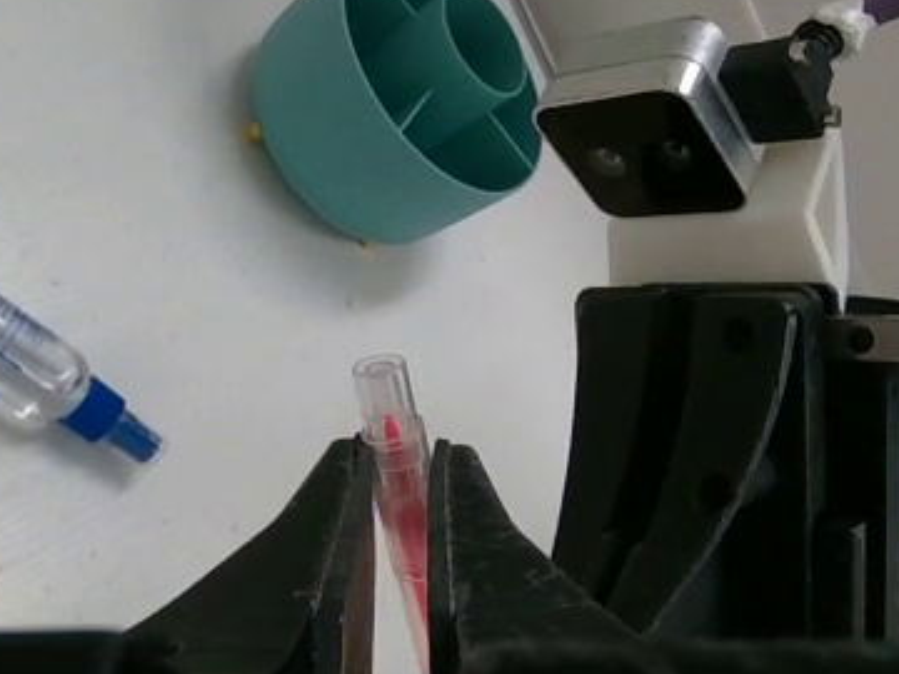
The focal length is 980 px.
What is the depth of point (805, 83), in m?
0.205
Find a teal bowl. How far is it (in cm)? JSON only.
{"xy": [370, 118], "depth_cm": 45.7}
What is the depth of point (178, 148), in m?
0.482
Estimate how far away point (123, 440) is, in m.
0.393
